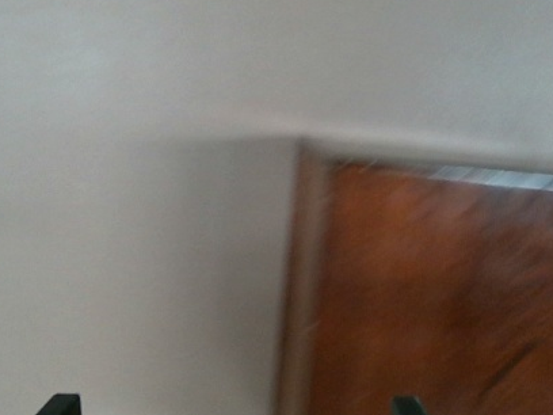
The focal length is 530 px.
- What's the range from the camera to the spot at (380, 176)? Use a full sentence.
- The spot at (380, 176) is at a depth of 335 millimeters.
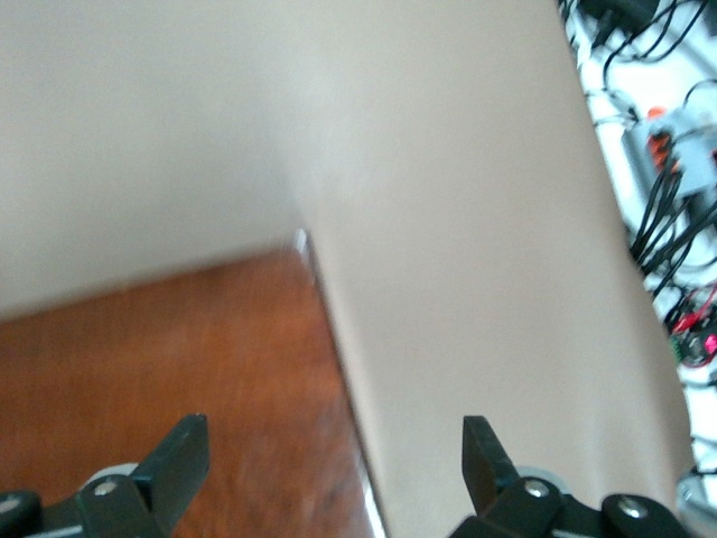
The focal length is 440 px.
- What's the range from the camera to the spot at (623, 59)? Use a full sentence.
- The spot at (623, 59) is at a depth of 537 millimeters.
